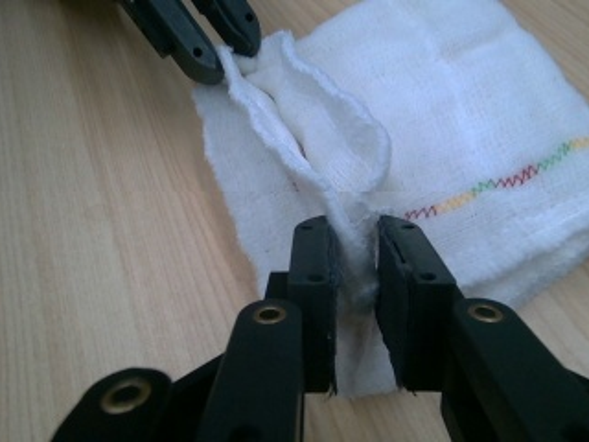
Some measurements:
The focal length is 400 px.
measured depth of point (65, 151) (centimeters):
17.5
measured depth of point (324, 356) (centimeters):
7.3
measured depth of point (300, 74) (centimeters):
13.8
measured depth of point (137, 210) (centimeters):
15.9
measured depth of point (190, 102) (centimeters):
18.5
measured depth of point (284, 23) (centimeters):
20.8
